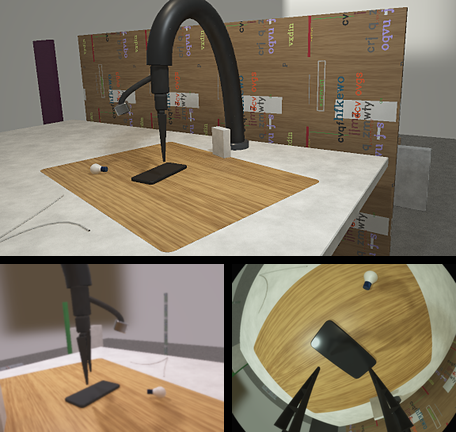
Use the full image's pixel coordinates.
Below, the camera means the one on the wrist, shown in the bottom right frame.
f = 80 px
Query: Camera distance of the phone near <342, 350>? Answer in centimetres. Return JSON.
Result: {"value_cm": 16.7}
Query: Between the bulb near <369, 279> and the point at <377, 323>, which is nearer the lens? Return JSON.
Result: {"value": "bulb near <369, 279>"}
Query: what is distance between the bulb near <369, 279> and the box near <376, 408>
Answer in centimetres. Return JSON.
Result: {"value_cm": 33.8}
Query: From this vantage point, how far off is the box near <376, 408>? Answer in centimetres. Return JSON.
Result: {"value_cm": 19.5}
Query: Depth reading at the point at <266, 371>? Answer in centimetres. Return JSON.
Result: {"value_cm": 21.8}
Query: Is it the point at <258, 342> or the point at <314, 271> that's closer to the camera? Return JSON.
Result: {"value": "point at <314, 271>"}
